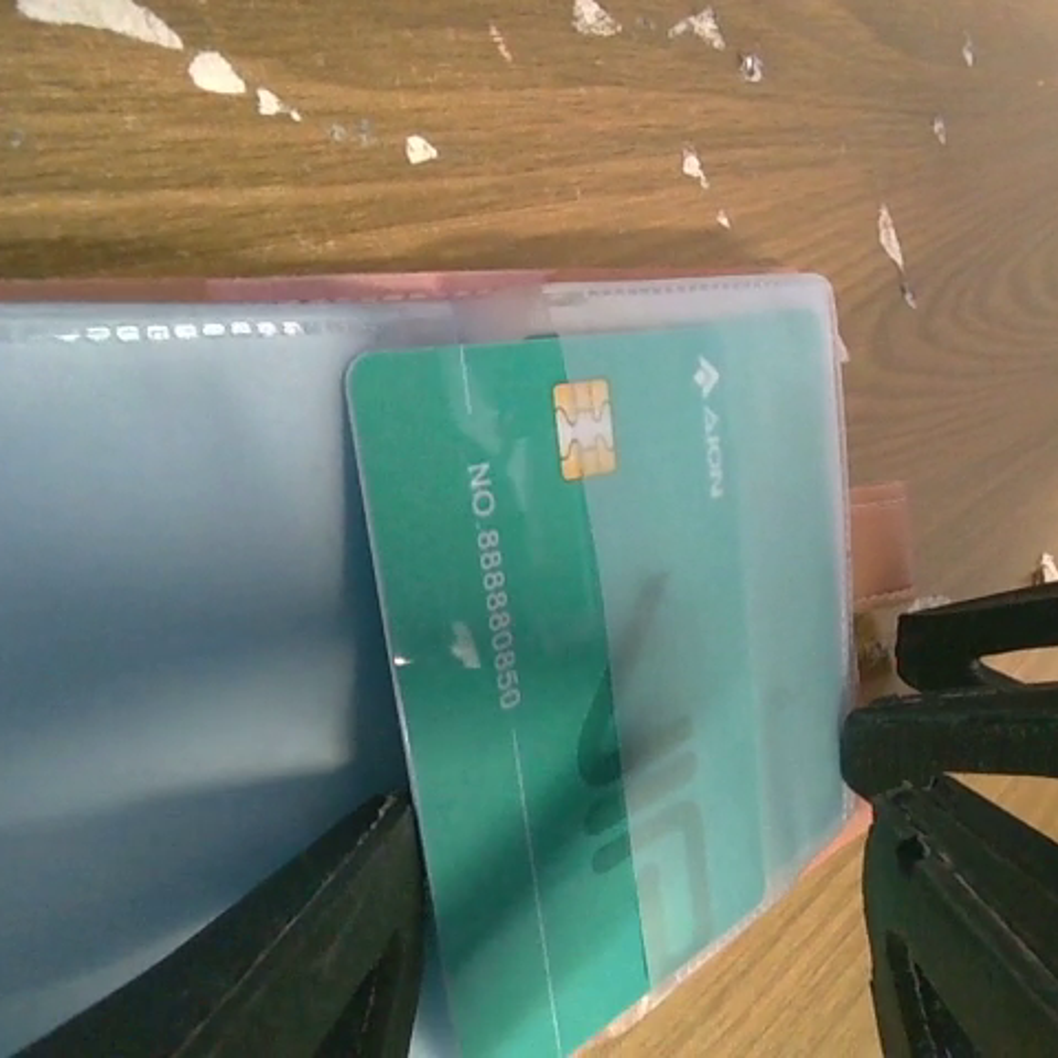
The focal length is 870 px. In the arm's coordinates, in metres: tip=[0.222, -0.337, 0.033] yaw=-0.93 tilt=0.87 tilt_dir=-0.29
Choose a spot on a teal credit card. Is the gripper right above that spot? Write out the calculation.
Teal credit card: pixel (607, 512)
Where the gripper would land: (580, 827)
Offset right in the picture ≈ 0.003 m
Offset up in the picture ≈ 0.037 m
Picture right, in the arm's axes = (cos(yaw), sin(yaw)) = (cos(-0.93), sin(-0.93)) = (0.598, -0.802)
Picture up, in the arm's axes = (-sin(yaw), cos(yaw)) = (0.802, 0.598)
Move = offset right · picture right + offset up · picture up = 0.003 · (0.598, -0.802) + 0.037 · (0.802, 0.598) = (0.031, 0.020) m
Goal = tip + move = (0.222, -0.337) + (0.031, 0.020) = (0.253, -0.317) m
Distance to move = √(0.031² + 0.020²) = 0.037 m
Lined up (within 0.02 m)? 0.037 ≥ 0.02, so no
